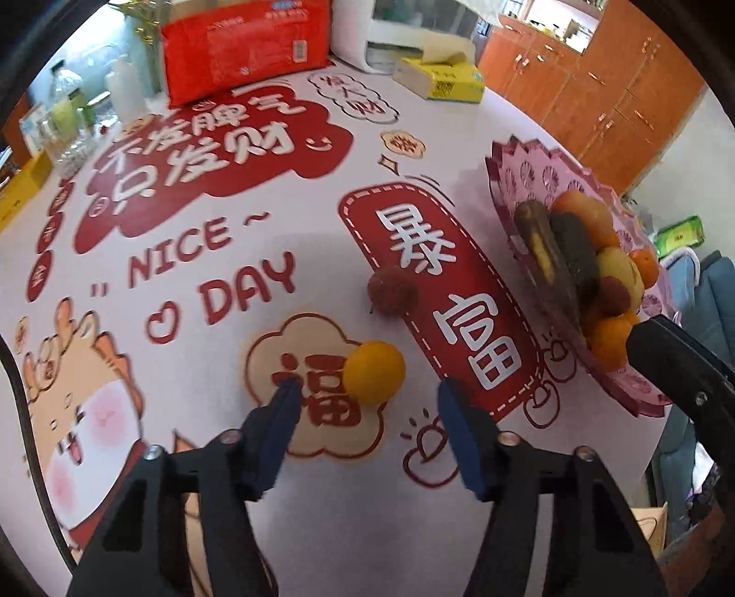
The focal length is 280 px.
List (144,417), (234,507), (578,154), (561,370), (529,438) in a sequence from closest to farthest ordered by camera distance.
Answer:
(234,507), (144,417), (529,438), (561,370), (578,154)

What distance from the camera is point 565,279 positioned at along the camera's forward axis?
14.5cm

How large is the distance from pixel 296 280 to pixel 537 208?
0.18 metres

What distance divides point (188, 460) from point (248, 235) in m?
0.17

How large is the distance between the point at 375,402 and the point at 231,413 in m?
0.08

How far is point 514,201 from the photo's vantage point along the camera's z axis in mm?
205

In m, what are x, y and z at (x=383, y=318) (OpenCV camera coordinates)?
(0.011, 0.004, 0.180)

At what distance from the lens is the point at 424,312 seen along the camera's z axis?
0.614 ft

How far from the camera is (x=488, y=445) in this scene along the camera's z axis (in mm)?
74

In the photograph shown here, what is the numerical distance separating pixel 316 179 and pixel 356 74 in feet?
1.09

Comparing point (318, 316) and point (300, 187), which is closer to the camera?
point (318, 316)

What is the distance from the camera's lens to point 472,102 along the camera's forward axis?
38.3cm

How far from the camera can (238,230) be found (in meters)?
0.19

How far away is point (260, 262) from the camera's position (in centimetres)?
18.4

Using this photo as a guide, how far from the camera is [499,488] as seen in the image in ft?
0.20

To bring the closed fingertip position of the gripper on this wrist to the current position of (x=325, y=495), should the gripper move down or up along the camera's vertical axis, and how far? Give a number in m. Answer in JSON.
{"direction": "down", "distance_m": 0.066}

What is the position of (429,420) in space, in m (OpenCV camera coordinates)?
(0.038, 0.065, 0.158)

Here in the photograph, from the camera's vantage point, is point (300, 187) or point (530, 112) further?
point (530, 112)

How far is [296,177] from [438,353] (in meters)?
0.19

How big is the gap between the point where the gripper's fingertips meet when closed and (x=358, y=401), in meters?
0.03

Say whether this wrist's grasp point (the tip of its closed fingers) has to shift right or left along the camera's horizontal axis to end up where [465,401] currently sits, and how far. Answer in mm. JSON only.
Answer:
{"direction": "right", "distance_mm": 37}

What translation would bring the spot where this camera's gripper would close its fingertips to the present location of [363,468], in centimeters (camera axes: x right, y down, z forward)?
(-0.1, 5.2, 1.0)

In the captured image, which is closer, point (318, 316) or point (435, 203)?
point (318, 316)

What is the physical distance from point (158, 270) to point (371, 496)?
0.688 ft

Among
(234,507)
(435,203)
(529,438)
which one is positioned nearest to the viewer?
(234,507)

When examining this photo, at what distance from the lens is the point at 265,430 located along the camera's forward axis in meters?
0.08

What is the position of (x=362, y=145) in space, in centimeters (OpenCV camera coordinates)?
(-0.3, -17.3, 25.9)
